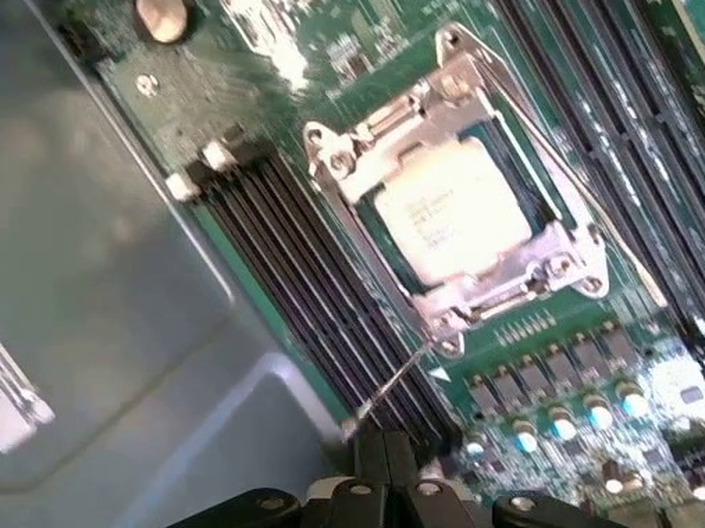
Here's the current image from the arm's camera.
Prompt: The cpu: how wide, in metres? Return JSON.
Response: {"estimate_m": 0.043}

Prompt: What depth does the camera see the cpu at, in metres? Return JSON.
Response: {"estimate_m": 0.187}

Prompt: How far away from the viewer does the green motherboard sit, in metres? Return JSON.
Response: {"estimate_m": 0.193}

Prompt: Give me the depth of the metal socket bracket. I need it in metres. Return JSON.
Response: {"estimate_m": 0.174}

